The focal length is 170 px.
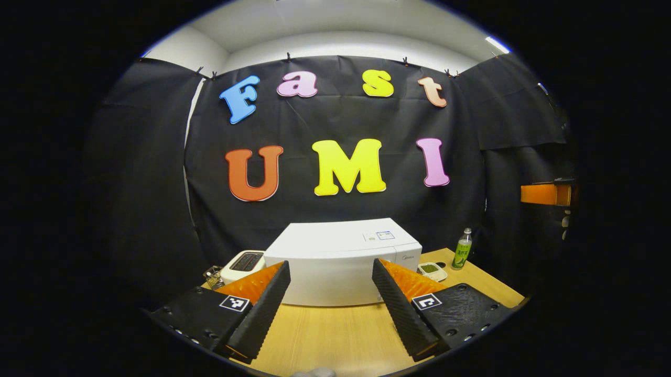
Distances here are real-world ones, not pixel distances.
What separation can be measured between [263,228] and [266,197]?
0.561 ft

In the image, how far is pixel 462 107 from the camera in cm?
69.7

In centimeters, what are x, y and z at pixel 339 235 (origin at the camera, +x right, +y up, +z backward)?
(1.8, -14.4, -46.4)

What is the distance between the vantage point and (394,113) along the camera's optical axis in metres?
0.761

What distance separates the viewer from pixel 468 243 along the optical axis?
1.406 ft

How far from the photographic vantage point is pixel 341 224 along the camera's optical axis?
562mm

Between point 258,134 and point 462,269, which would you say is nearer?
point 462,269

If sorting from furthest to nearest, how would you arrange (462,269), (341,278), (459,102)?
(459,102) → (462,269) → (341,278)

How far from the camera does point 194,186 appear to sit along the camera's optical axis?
0.639 meters

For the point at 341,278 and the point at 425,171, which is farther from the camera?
the point at 425,171

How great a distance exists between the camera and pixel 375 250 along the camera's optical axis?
353 mm

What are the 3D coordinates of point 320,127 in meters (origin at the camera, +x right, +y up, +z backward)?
(-0.065, 0.347, -0.748)

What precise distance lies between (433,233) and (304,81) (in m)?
1.169

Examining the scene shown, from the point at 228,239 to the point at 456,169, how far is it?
130.3cm

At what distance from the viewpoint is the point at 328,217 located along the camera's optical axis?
764 mm

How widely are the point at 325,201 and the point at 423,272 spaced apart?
0.548 m

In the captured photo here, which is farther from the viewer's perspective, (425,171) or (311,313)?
(425,171)

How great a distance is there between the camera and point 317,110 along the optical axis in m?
0.739

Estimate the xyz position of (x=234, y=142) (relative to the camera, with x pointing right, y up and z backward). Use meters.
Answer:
(-0.496, 0.278, -0.696)

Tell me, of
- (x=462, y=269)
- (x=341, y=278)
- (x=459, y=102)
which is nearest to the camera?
(x=341, y=278)

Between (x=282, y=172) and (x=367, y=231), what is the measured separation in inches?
19.02

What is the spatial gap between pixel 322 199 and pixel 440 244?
0.726 m

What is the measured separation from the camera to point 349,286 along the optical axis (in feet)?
1.168
